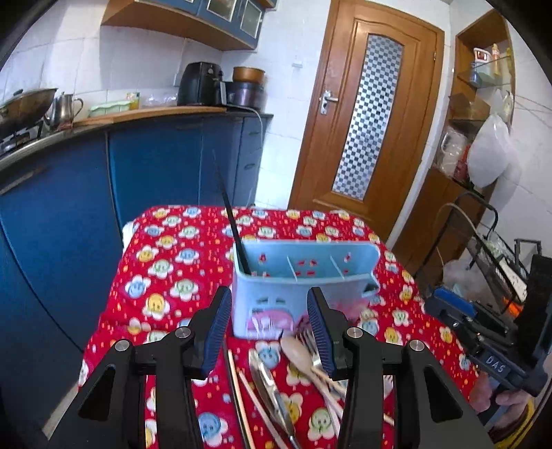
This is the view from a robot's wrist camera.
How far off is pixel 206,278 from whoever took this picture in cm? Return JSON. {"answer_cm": 31.6}
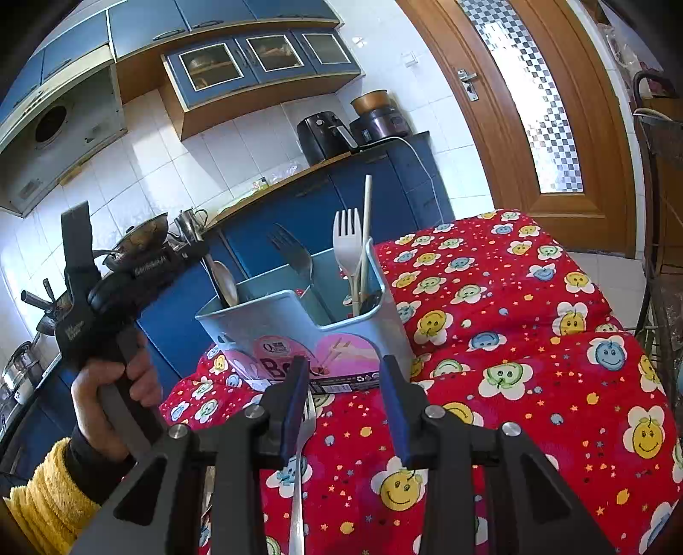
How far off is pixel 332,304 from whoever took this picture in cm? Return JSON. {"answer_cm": 25.3}
